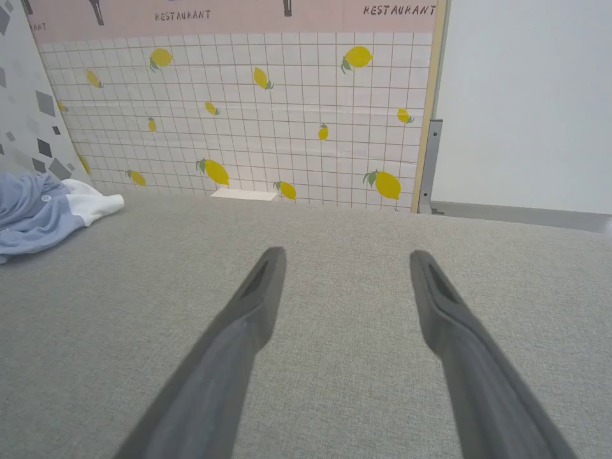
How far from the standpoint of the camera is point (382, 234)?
419mm

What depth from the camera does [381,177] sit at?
95.5cm

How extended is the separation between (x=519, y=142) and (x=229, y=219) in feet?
3.160

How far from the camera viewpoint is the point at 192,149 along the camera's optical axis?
1098 millimetres

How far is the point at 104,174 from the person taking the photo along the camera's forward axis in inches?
49.79

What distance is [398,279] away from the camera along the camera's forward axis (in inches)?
13.12

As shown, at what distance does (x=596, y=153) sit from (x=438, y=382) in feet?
3.636

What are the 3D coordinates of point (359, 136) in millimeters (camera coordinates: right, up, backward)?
(161, 275, -911)

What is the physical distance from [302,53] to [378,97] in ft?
0.775

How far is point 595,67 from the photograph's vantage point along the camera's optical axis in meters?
0.787

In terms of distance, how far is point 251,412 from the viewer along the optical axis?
22.9 centimetres

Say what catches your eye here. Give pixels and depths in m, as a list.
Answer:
- lemon-print panel (247, 115): 0.979 m

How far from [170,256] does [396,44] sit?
73.9 centimetres

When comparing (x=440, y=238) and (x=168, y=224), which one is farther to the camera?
(x=168, y=224)

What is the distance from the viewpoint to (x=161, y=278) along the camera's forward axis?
35.9 centimetres

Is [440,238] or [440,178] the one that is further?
[440,178]

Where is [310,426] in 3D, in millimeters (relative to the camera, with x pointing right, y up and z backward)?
(3, -137, -217)

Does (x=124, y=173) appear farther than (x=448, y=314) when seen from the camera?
Yes
